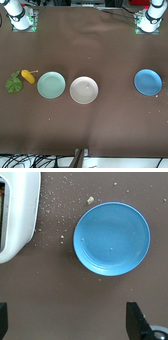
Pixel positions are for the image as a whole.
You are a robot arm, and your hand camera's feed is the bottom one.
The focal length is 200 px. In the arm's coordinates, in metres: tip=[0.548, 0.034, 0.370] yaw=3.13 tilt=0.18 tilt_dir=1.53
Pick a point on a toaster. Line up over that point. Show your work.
Toaster: at (8, 186)
Spot straight below the gripper: (76, 216)
Offset right in the picture ≈ -0.113 m
Offset up in the picture ≈ 0.087 m
Picture right, in the arm's axes = (cos(yaw), sin(yaw)) = (cos(3.13), sin(3.13)) = (-1.000, 0.012)
Picture up, in the arm's axes = (-sin(yaw), cos(yaw)) = (-0.012, -1.000)
Move = offset right · picture right + offset up · picture up = -0.113 · (-1.000, 0.012) + 0.087 · (-0.012, -1.000) = (0.112, -0.088) m
Goal = tip + move = (0.548, 0.034) + (0.112, -0.088) = (0.660, -0.054) m
Distance to move = √(0.112² + (-0.088)²) = 0.142 m
Lined up before moving (within 0.02 m)? 0.142 ≥ 0.02, so no
